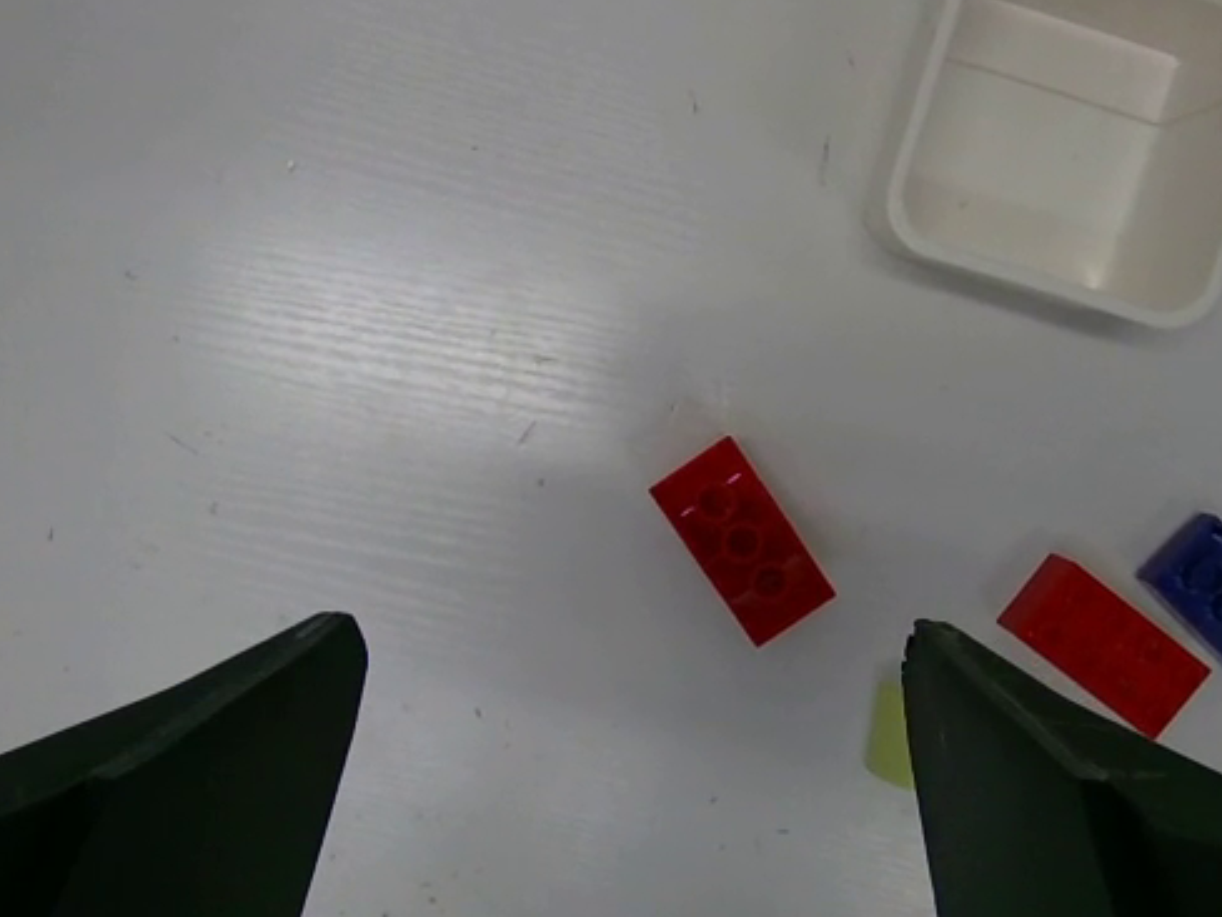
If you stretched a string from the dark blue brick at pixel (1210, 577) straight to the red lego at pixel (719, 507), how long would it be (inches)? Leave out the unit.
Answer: 6.8
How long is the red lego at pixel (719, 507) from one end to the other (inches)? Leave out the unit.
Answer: 2.4
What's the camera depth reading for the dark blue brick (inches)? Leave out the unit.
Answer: 13.2
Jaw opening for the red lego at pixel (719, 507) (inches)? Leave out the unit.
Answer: 1.2
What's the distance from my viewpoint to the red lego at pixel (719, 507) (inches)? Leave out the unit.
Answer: 12.5
